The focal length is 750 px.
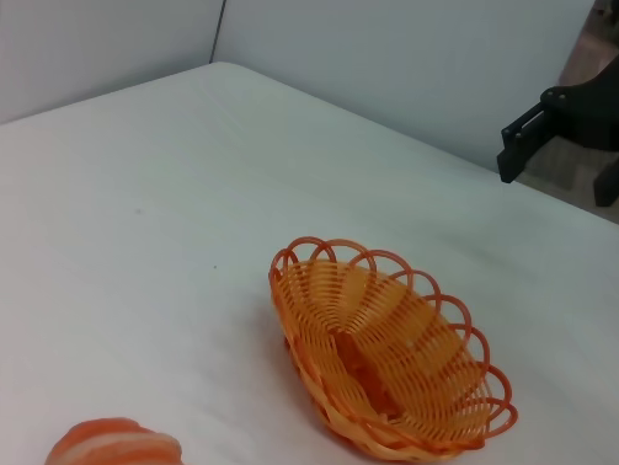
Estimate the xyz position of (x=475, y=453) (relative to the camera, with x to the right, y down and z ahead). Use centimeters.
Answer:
(9.3, 12.4, 42.2)

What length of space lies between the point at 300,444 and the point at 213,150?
0.350m

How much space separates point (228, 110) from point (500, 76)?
30.0 cm

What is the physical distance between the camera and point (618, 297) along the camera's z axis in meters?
0.652

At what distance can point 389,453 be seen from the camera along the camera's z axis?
1.235 feet

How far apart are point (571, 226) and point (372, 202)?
22.8 centimetres

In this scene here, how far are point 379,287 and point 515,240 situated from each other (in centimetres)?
26.2

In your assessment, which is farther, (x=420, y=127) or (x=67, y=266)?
(x=420, y=127)

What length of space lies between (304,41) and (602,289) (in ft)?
1.445

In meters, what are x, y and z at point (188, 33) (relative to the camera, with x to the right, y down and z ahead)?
(-0.134, -0.221, 0.836)

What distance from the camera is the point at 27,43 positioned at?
0.592 m

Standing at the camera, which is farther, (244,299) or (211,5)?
(211,5)

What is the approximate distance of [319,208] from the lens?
63.5 cm

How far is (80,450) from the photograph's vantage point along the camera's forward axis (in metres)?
0.294

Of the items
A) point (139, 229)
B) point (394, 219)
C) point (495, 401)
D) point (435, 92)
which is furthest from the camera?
point (435, 92)

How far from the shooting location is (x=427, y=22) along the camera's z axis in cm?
82.5

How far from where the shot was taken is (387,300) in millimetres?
476

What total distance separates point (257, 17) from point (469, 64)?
0.254 m

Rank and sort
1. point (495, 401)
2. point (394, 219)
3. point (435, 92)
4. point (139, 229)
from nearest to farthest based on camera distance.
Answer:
1. point (495, 401)
2. point (139, 229)
3. point (394, 219)
4. point (435, 92)

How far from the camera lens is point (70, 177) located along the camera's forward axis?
22.02 inches

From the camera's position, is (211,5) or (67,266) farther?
(211,5)

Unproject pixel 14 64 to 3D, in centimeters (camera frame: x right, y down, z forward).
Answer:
(-22.8, -13.0, 58.8)

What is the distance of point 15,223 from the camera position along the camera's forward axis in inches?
19.23
